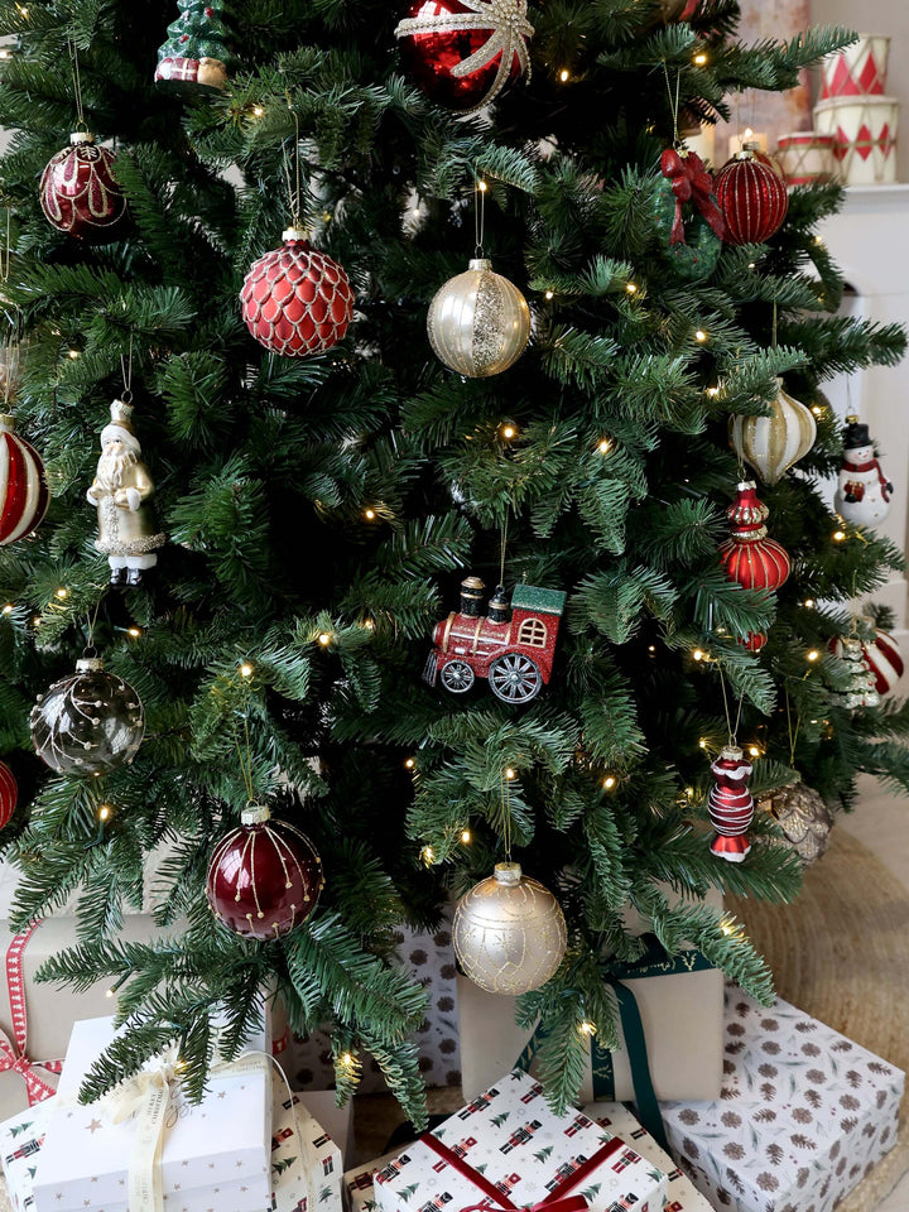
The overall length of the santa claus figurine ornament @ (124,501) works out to 11.8 cm.
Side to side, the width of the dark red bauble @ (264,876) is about 8.3 cm.
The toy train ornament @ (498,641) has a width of 9.6 cm.
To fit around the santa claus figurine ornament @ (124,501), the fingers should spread 4.1 cm.
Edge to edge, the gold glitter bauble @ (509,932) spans 8.1 cm.
